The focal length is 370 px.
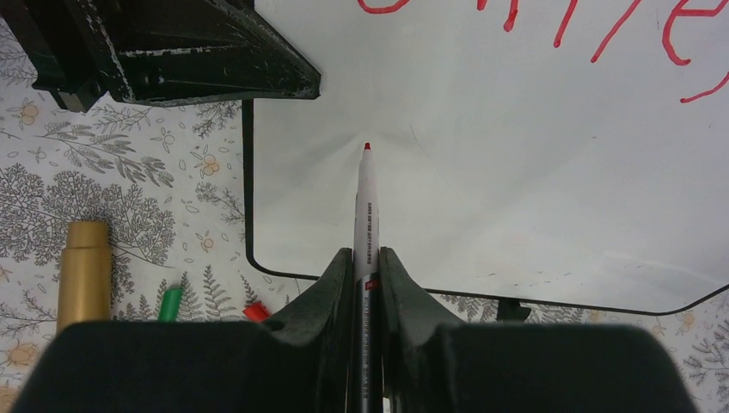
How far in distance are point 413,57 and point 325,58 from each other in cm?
4.1

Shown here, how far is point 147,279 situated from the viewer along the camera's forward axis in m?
0.308

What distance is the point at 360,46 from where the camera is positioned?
0.552 feet

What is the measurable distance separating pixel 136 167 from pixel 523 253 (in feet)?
1.063

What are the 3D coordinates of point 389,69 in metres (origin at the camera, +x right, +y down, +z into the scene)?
(0.010, -0.068, 0.178)

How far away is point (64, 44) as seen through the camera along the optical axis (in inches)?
5.38

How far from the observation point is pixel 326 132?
20.4cm

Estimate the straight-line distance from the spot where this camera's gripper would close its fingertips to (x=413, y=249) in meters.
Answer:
0.138

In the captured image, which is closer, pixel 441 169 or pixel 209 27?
pixel 209 27

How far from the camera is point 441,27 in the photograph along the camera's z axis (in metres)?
0.164

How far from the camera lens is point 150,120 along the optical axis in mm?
313

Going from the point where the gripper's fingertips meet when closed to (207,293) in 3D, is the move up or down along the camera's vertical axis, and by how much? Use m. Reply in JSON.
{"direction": "down", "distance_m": 0.052}

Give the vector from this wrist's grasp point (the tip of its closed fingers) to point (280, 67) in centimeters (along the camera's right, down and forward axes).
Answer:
(-3.8, -8.1, 1.3)

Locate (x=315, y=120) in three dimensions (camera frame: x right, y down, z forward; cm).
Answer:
(-2.8, -4.8, 19.7)

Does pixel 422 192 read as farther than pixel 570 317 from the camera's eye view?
No

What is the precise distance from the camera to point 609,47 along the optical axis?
0.172 metres

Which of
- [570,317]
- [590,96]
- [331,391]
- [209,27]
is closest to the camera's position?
[331,391]

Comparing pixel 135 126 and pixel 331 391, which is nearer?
pixel 331 391

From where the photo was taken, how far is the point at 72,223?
279 mm

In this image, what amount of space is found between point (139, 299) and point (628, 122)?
1.210ft

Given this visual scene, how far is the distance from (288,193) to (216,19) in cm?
11.3

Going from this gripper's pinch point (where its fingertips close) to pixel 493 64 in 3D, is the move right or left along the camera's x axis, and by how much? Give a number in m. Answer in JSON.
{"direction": "right", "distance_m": 0.061}

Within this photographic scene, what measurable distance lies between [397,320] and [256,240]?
21.2cm

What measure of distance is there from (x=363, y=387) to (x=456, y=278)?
0.232 metres

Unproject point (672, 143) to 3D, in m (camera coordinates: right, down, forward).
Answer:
(0.173, -0.038, 0.208)

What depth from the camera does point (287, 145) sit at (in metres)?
0.209

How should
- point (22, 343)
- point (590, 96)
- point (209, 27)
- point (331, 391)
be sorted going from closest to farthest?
1. point (331, 391)
2. point (209, 27)
3. point (590, 96)
4. point (22, 343)
